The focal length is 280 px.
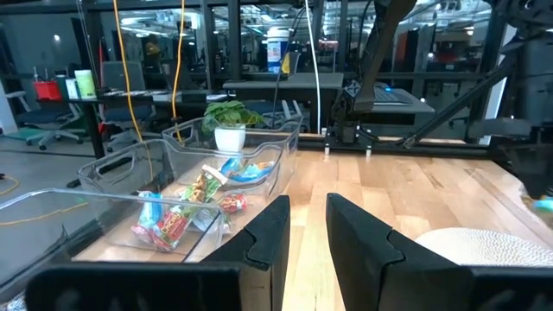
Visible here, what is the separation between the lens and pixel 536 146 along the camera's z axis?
13.53 inches

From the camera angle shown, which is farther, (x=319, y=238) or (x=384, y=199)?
(x=384, y=199)

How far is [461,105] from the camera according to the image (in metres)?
0.663

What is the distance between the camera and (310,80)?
1.125 m

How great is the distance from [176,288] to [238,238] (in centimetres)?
3.4

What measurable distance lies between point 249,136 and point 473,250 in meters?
0.547

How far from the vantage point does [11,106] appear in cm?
456.4

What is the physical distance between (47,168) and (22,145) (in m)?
1.395

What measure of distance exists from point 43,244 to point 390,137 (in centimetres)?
77.3

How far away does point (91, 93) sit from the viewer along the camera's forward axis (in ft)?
7.537

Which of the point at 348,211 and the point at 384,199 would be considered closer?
the point at 348,211

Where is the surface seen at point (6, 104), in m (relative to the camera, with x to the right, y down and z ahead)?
(-4.445, -0.877, 4.518)

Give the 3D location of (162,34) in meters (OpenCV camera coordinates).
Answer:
(-1.543, -1.633, 3.662)

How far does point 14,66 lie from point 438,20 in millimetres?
5917

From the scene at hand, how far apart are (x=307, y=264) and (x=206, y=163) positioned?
300 millimetres

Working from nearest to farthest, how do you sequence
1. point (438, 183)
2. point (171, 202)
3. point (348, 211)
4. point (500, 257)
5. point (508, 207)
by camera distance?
point (348, 211) → point (171, 202) → point (500, 257) → point (508, 207) → point (438, 183)

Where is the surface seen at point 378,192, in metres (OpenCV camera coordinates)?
(0.188, 0.064, 0.530)

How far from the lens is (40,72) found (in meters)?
2.465

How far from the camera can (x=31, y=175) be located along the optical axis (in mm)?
3033

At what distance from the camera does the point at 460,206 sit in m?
0.479

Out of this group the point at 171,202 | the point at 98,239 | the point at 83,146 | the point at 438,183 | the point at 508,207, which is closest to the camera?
the point at 171,202

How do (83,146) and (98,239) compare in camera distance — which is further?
(83,146)

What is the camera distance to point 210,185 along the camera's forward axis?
0.422m
